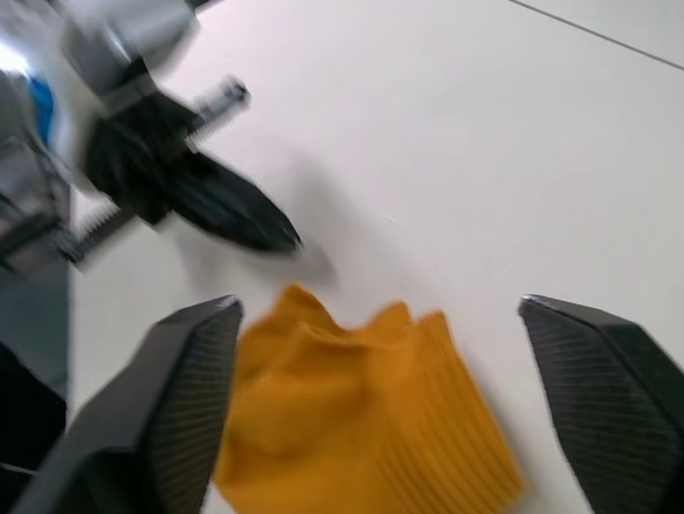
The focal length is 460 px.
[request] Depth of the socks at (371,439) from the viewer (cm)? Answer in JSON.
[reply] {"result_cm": 16.8}
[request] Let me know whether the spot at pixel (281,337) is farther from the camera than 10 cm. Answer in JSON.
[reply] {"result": true}
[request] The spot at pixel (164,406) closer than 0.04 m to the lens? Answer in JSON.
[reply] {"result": false}
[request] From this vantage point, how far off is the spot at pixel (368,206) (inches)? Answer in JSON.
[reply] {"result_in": 10.3}
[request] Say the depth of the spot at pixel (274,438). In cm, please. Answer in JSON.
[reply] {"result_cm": 17.9}
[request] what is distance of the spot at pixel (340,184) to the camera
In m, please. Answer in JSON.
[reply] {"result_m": 0.282}
